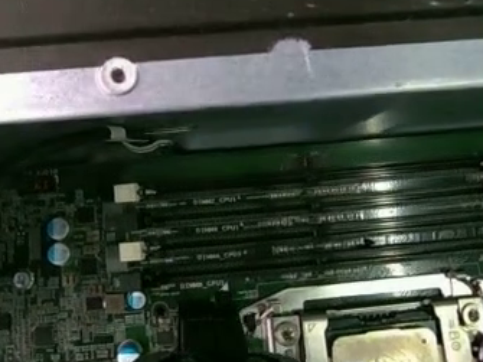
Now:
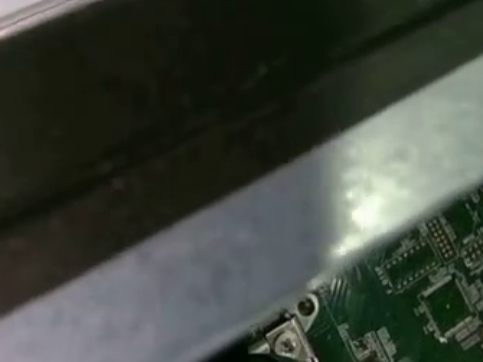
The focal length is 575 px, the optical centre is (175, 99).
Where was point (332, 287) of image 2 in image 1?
out of view
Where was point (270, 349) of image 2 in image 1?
[458, 312]
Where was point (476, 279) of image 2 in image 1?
out of view
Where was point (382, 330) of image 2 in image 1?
out of view
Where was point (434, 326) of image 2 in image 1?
out of view
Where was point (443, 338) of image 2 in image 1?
out of view
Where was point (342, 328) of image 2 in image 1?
out of view
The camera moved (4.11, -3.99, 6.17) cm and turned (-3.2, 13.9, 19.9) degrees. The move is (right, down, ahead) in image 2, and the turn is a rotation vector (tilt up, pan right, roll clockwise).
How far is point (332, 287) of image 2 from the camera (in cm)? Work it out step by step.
In image 1: out of view, so can't triangulate
Depth by eye ≈ 18.5 cm
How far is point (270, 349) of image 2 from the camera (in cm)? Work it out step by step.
In image 1: (458, 312)
Lens distortion: small
With the camera's turn undone = (458, 312) rotated by (3.2, -13.9, -19.9) degrees = (343, 185)
Disparity in y = 185 − 349 = -164 px
Pixels from centre = 185 − 99 = 86 px
Depth = (focal length × move down − pixels from centre × move ahead) ÷ disparity = (575 × (-3.99) − 86 × 6.17) ÷ (-164) = (-2294.25 − 530.62) ÷ (-164) = -2824.87 ÷ (-164) = 17.2 cm
